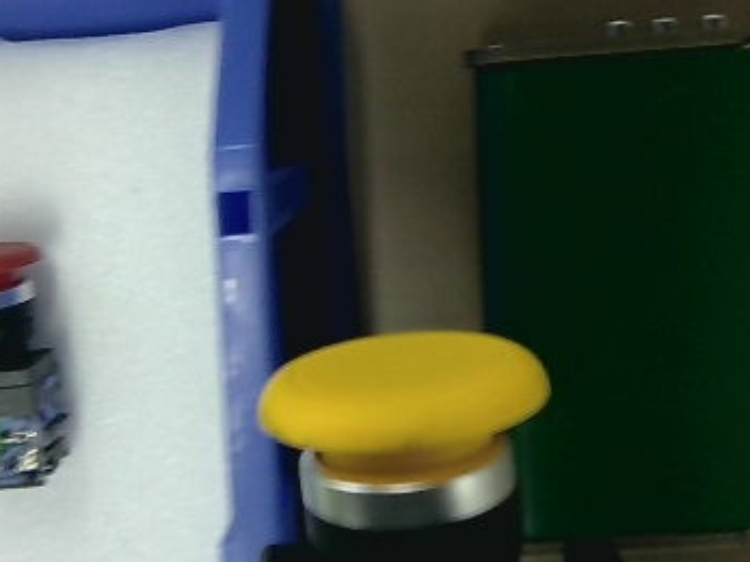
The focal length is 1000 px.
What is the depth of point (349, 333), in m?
0.38
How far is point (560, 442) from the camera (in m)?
0.31
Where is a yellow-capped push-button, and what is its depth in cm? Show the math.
Position in the image: (398, 407)
Opposite edges: (262, 414), (544, 400)
Size in pixels = √((544 - 262)² + (414 - 400)²) = 282 px
Real size ≈ 4.0 cm
Distance from the camera = focal length × real size / size in pixels = 1000 × 4.0 / 282 = 14.2 cm
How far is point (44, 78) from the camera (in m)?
0.34
